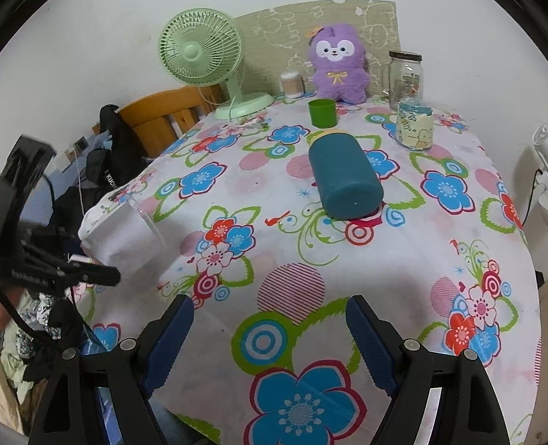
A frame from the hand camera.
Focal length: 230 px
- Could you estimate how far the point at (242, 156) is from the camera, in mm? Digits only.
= 377
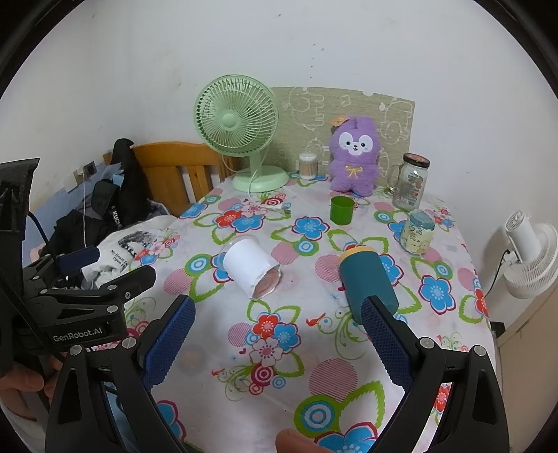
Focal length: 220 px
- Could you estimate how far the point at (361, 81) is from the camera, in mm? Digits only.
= 445
